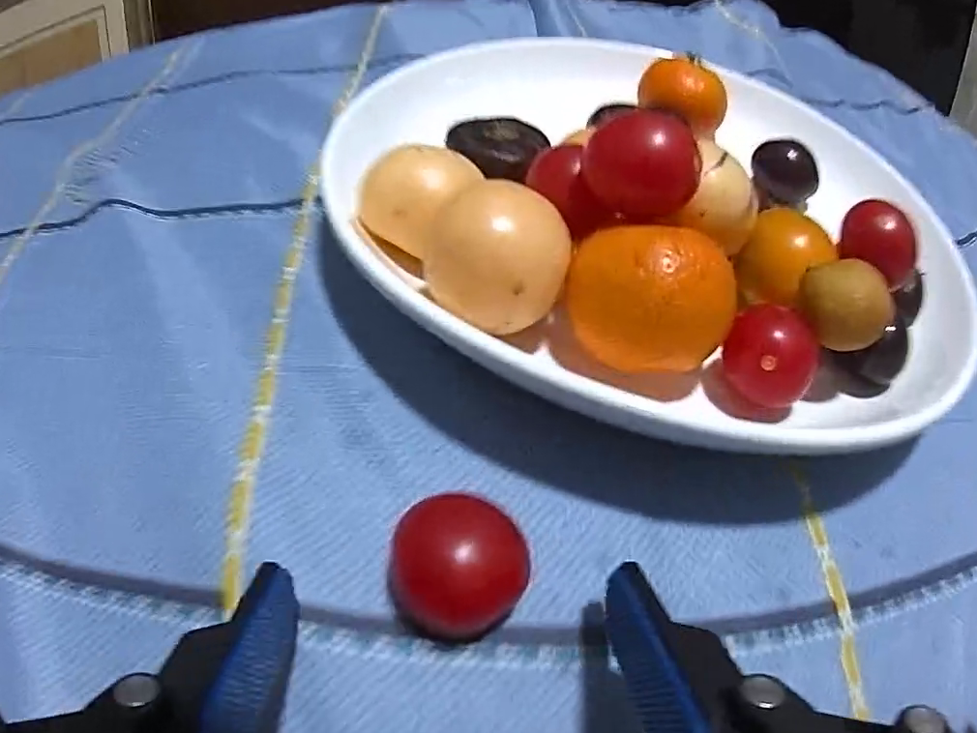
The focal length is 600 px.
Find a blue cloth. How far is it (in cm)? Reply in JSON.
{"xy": [117, 388], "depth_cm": 17.2}
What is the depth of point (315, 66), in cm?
32.3
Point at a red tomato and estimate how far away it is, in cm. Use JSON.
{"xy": [459, 564], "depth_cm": 11.5}
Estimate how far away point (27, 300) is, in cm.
20.0
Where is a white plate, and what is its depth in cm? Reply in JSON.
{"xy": [931, 388], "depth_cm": 13.6}
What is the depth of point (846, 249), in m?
0.147
